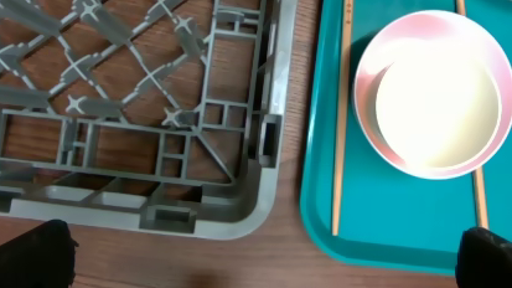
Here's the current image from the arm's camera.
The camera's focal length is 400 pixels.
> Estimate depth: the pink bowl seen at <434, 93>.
287 mm
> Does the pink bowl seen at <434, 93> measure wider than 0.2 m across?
no
